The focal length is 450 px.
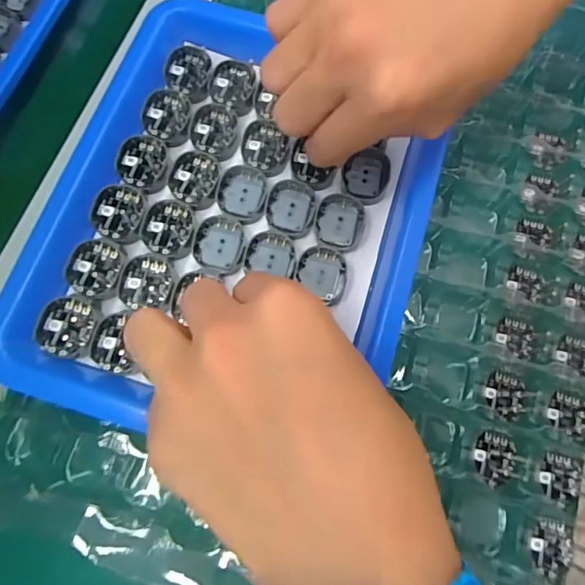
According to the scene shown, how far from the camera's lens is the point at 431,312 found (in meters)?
0.233

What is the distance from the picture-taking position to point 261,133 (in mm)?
235

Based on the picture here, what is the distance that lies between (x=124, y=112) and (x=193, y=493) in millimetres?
199

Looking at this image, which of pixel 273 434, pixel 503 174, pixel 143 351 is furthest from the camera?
pixel 503 174

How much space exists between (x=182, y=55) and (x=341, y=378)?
208mm

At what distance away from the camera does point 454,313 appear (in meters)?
0.245

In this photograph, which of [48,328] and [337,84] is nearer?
[337,84]

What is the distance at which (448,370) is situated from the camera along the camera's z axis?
0.240 meters

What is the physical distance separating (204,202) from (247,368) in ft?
0.414

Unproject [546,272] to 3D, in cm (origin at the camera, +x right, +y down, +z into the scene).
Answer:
(14.2, -1.1, 24.6)

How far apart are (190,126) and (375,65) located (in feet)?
0.395

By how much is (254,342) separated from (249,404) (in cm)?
1.7

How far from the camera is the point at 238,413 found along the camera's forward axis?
12.5 centimetres

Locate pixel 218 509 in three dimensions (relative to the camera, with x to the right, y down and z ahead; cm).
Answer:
(-1.9, 5.7, 12.4)

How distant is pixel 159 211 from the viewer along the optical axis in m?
0.225

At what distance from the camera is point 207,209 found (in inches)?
8.97

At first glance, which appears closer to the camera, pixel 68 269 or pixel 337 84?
pixel 337 84

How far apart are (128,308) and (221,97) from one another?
122mm

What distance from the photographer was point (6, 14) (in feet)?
0.998

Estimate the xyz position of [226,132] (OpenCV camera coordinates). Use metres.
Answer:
(-0.035, -0.085, 0.236)

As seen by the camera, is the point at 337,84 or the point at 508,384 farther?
the point at 508,384

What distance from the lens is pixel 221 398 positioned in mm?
128

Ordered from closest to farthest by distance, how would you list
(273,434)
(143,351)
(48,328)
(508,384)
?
(273,434), (143,351), (48,328), (508,384)
